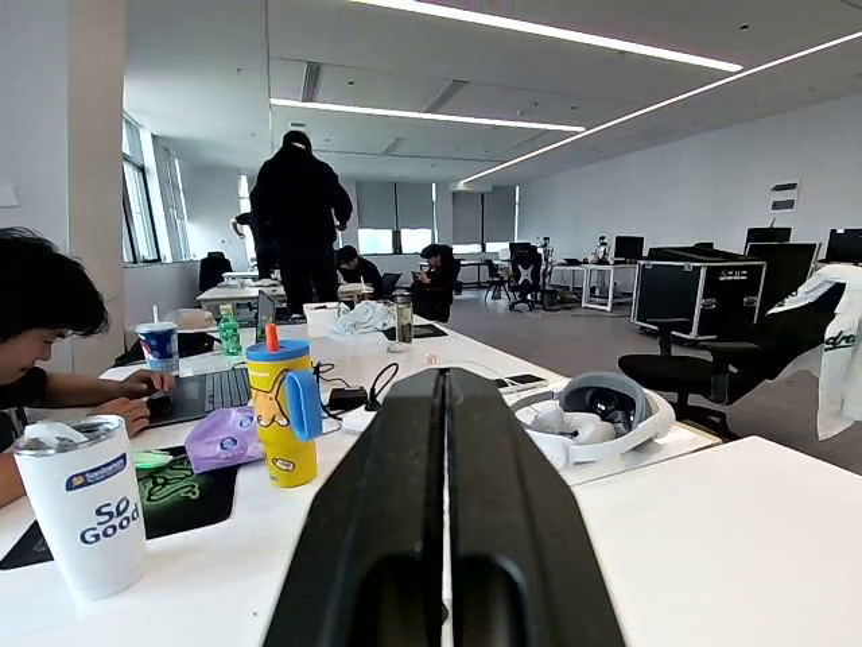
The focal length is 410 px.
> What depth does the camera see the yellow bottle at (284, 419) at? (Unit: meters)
Close to 0.570m.
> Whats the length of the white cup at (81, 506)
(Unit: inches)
Roughly 6.8in at its longest.
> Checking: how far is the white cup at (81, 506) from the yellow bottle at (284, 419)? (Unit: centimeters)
About 23.1cm, straight-line.
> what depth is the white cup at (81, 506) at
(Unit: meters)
It's about 0.376m away.
